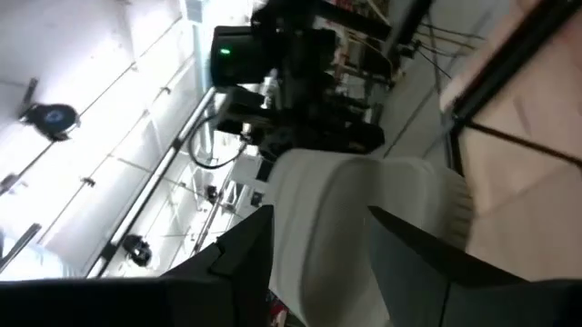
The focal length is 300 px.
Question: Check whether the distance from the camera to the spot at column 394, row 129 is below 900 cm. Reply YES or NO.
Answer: YES

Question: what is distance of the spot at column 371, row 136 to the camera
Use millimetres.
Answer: 320 mm

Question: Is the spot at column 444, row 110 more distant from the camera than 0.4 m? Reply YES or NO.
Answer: YES

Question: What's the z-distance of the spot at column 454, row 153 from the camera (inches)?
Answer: 24.4 in

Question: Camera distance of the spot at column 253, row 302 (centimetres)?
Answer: 7.3 cm

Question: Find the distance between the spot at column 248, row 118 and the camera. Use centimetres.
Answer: 28.4 cm

